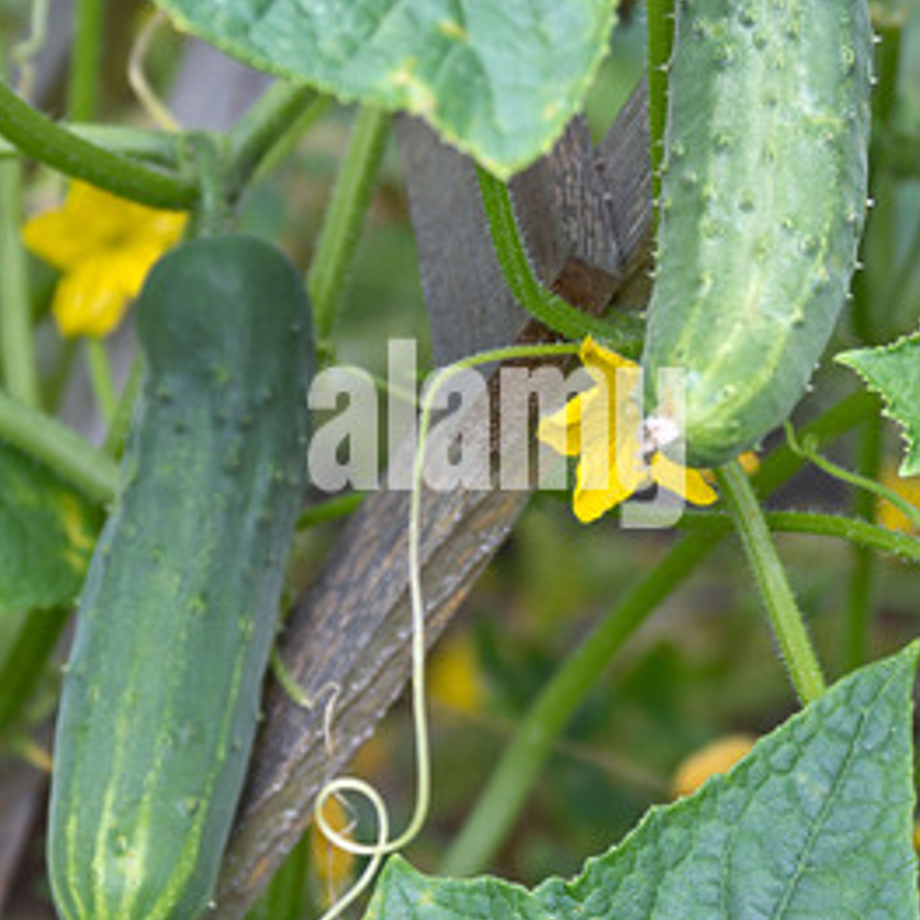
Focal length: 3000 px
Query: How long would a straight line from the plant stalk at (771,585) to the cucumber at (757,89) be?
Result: Just about 9.7 centimeters.
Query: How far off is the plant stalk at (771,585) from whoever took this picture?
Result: Depth: 53.4 centimeters.
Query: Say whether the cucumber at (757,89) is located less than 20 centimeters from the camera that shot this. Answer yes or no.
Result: no
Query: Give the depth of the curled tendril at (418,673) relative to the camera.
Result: 54.1 centimeters, roughly.
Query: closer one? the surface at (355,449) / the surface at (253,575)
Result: The surface at (253,575) is the nearer one.
